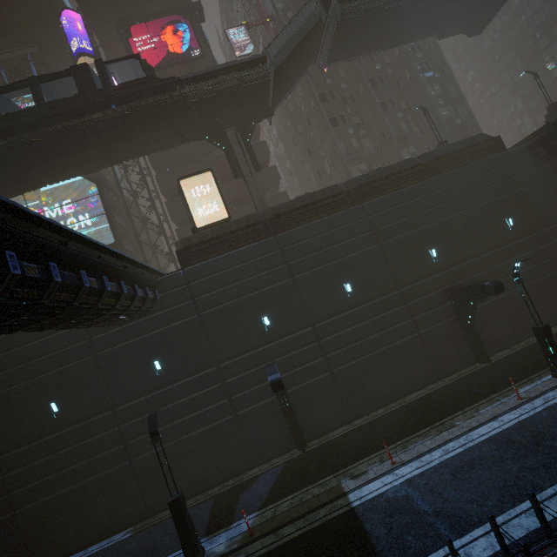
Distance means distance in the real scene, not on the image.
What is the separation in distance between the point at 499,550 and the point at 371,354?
994 centimetres

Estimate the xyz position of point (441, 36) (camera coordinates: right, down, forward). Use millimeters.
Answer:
(15930, -23577, 27188)

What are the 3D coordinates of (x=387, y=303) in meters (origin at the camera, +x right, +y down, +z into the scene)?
(6.75, 1.53, 17.20)

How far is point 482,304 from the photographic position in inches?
701

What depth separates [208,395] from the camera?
15.7m

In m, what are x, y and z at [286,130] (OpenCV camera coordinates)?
(1.09, -19.42, 36.66)

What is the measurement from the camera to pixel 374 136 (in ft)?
103

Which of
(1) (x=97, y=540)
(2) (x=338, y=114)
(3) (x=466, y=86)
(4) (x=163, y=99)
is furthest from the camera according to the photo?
(3) (x=466, y=86)

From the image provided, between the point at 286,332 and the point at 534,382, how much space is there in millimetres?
12251

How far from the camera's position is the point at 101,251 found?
33.7ft

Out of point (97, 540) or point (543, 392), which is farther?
point (97, 540)

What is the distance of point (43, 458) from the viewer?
48.2ft

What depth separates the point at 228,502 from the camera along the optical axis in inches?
526

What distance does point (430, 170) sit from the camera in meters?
19.1

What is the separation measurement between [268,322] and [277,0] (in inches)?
1408

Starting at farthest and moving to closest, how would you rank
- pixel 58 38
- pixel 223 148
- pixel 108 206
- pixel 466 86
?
pixel 466 86 → pixel 58 38 → pixel 108 206 → pixel 223 148

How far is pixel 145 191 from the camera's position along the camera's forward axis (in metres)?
72.9

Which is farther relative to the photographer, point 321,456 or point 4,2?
point 4,2

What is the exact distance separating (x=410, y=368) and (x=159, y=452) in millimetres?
15128

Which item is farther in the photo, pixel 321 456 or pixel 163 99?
pixel 163 99

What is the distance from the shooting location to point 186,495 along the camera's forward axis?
15.1m

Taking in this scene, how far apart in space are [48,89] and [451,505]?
3149 cm

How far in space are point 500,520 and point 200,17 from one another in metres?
45.6
